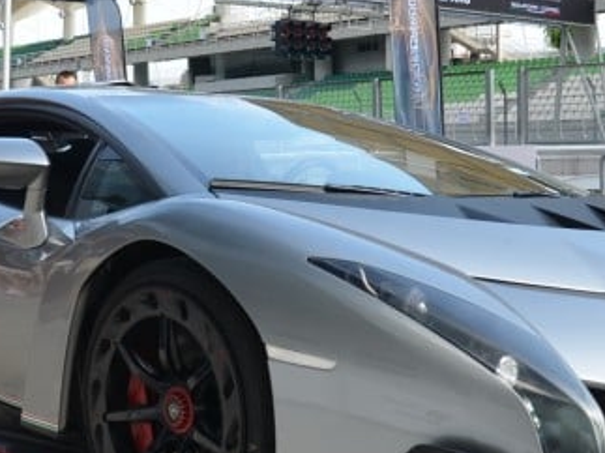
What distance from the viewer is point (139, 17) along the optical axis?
64403 mm

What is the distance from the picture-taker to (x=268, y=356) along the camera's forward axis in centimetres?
255

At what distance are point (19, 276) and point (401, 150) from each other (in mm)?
1107

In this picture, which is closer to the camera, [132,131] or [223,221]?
[223,221]

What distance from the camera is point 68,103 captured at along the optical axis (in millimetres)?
3505

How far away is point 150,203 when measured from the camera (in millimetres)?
2984

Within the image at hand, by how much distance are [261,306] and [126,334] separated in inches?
17.7

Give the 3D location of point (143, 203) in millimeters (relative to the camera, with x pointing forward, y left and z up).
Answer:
(3060, 391, 57)

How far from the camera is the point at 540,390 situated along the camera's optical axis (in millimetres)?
2288

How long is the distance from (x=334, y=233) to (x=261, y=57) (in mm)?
52071

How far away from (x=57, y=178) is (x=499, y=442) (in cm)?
157

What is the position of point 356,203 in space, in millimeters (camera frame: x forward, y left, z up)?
(2936, -127, 54)

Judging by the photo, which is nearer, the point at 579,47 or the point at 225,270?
the point at 225,270

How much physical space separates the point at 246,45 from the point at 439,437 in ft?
167

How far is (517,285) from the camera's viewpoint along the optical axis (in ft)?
8.42

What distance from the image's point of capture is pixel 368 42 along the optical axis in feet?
170

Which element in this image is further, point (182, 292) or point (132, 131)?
point (132, 131)

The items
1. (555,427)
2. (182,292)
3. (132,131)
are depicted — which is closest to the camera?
(555,427)

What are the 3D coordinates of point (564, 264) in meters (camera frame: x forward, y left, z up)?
(2.70, -0.56, -0.08)

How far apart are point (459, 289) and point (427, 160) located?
1.05m

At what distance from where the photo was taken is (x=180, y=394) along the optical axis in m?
2.74

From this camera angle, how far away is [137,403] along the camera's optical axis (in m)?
2.87

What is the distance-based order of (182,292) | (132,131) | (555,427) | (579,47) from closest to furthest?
(555,427), (182,292), (132,131), (579,47)
